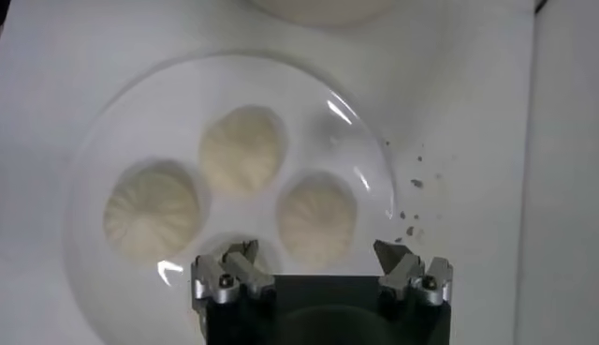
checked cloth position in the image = no checked cloth in view
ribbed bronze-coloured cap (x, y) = no ribbed bronze-coloured cap in view
spatial distance the point at [311, 74] to the white table @ [468, 95] = 19.9 cm
